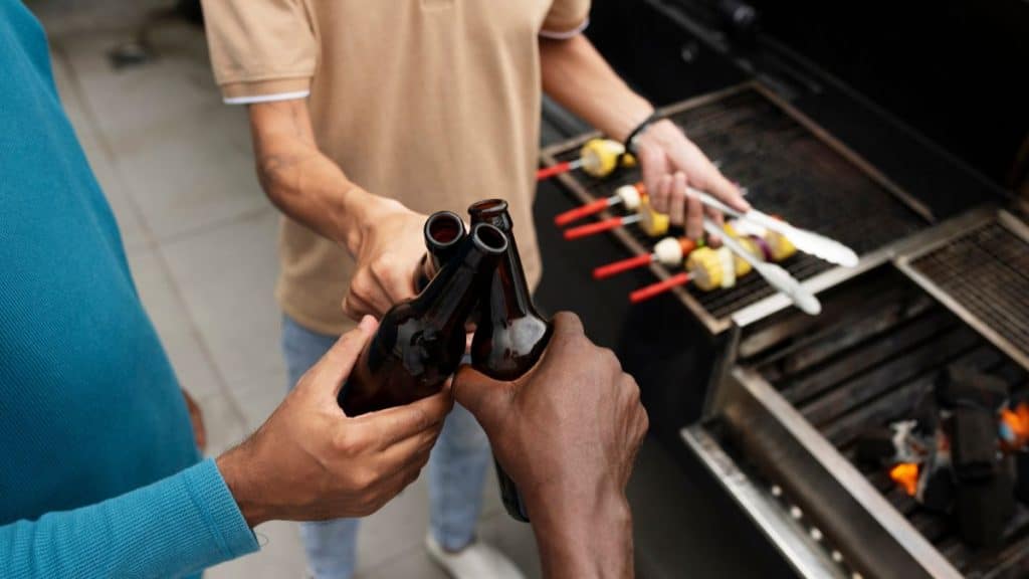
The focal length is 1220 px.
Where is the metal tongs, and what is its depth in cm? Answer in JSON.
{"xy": [789, 233], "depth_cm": 110.0}
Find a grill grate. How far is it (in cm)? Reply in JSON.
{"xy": [779, 187], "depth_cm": 135.9}
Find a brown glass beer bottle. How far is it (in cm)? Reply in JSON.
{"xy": [505, 326], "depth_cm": 82.2}
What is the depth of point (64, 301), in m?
0.888
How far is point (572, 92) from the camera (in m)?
1.198
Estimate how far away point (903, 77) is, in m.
1.341
